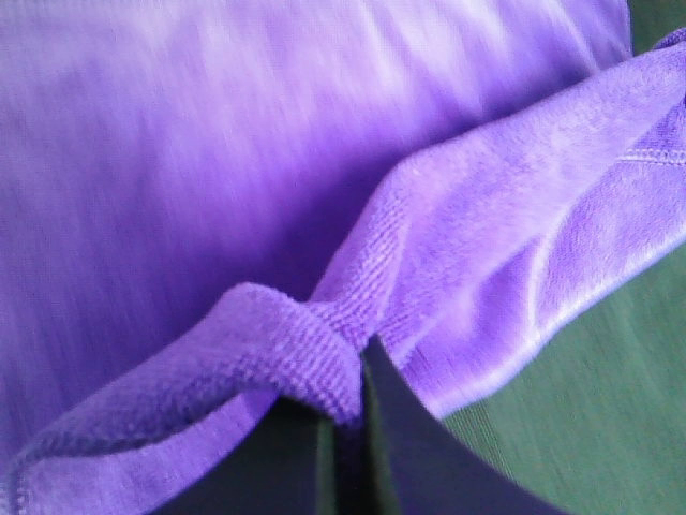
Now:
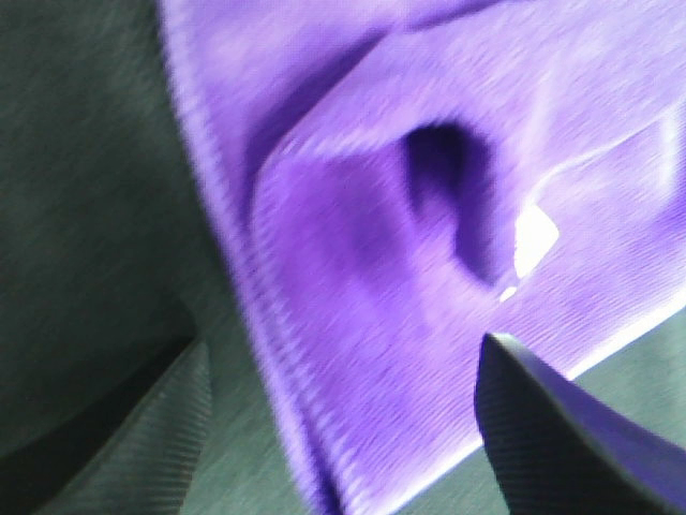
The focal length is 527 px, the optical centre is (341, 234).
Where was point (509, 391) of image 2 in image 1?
on the gripper
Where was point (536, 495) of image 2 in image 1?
on the gripper
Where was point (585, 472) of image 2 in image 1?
on the gripper
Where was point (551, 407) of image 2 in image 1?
on the gripper
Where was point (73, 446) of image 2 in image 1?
on the gripper
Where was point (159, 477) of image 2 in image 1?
on the gripper
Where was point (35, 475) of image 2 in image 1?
on the gripper
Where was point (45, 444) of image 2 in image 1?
on the gripper
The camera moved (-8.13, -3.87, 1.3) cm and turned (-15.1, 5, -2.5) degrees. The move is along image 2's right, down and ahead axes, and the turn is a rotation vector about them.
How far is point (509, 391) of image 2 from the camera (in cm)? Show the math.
In image 1: it moves with the camera, so can't triangulate
Depth by eye ~ 10.1 cm
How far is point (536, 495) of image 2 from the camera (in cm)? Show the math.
In image 1: it moves with the camera, so can't triangulate
Depth by eye ~ 9.1 cm
